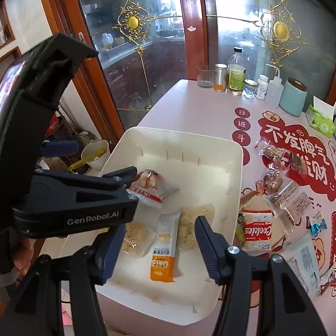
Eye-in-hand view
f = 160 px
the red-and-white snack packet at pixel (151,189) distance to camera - 27cm
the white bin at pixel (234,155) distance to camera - 29cm
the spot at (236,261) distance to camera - 7cm
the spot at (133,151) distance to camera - 37cm
